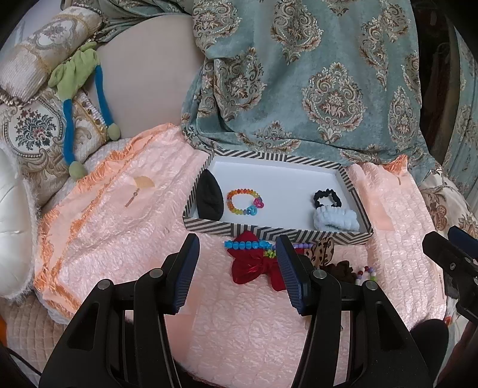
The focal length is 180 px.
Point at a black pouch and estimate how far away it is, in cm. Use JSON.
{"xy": [211, 195], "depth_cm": 31.5}
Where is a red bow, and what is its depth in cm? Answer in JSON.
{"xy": [254, 266], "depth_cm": 24.1}
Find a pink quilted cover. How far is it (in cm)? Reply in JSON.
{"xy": [119, 224], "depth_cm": 30.3}
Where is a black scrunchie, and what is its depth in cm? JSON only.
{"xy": [327, 198], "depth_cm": 36.5}
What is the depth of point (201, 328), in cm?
18.7
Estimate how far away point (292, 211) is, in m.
0.34
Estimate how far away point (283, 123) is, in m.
0.51
